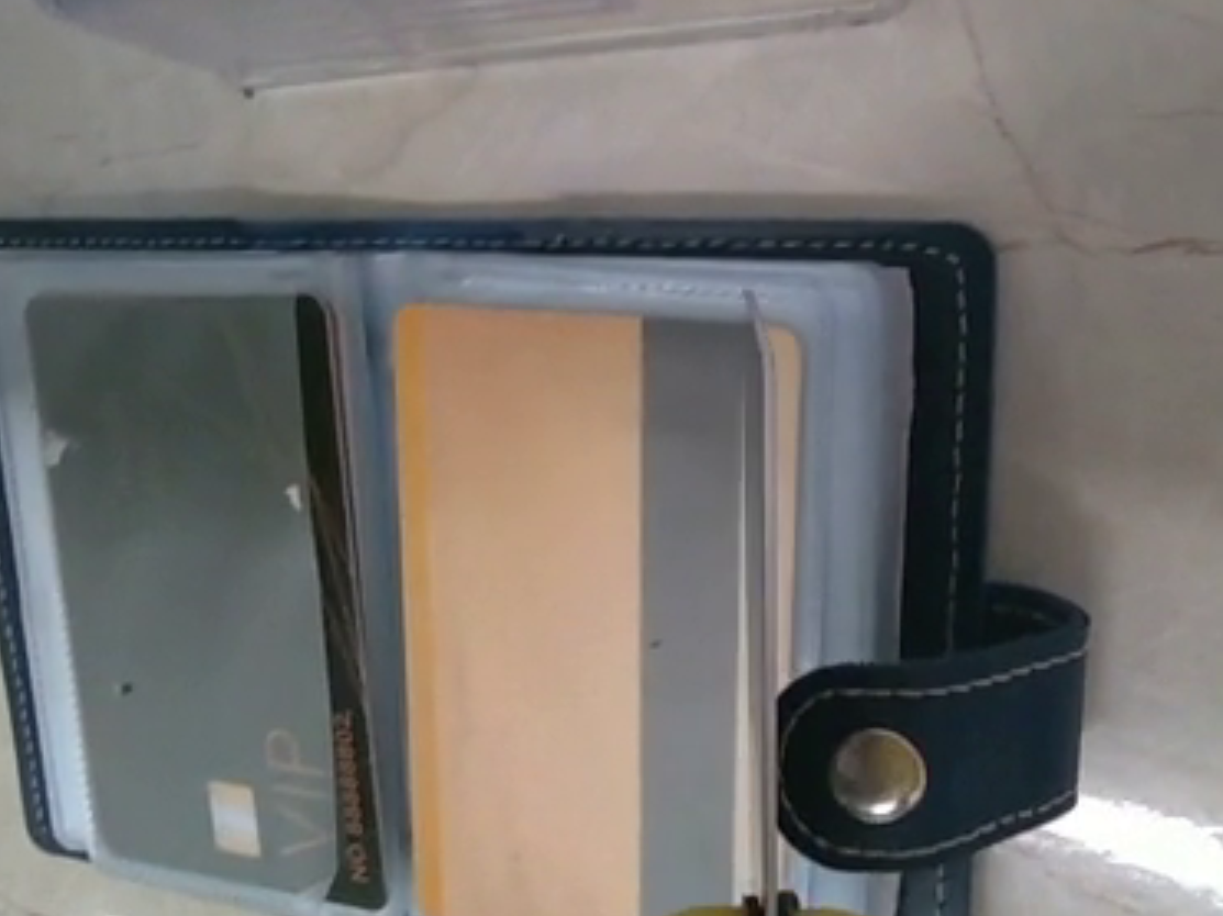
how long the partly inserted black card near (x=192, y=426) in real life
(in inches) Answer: 3.4in
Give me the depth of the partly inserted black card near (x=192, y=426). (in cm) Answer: 17.4cm
